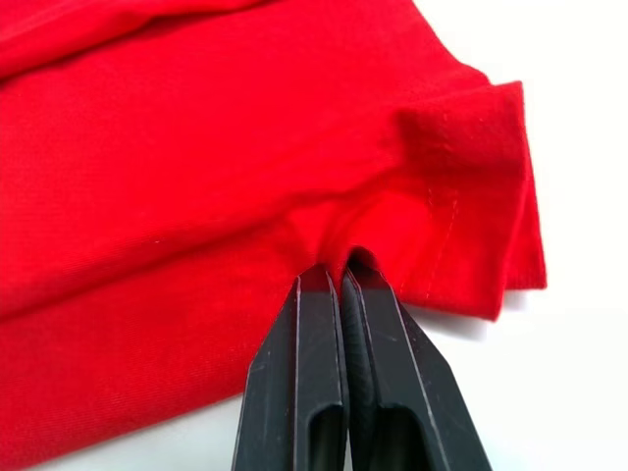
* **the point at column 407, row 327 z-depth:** 6.7cm
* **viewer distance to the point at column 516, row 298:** 10.0cm
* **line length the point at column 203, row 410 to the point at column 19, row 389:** 5.0cm
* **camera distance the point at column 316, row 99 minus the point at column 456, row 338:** 2.3cm
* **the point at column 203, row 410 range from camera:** 9.8cm
